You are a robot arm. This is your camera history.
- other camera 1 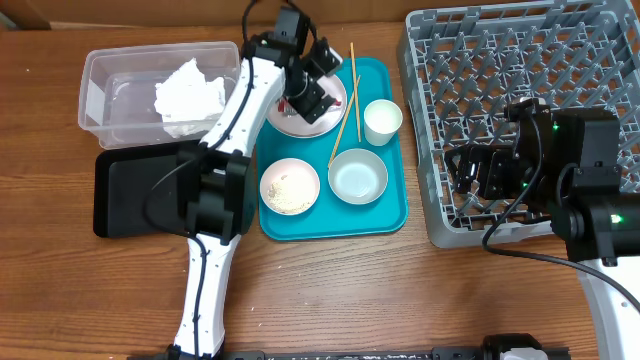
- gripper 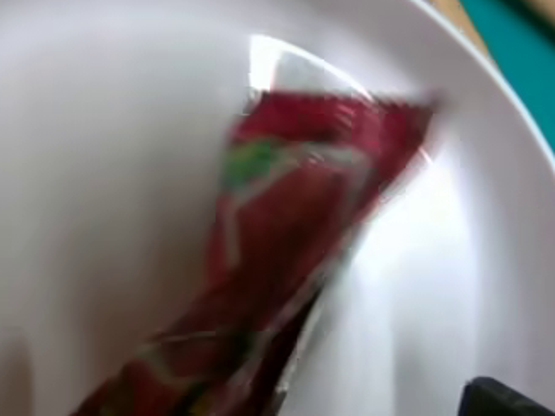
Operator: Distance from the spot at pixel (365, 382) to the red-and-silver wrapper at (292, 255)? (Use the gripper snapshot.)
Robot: 4.5 centimetres
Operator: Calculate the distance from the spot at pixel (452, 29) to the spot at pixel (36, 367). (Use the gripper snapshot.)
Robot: 12.3 centimetres
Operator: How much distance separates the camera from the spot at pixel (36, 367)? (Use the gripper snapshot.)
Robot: 13.1 centimetres
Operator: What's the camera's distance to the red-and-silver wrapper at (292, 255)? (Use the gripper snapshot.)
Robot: 11.1 centimetres
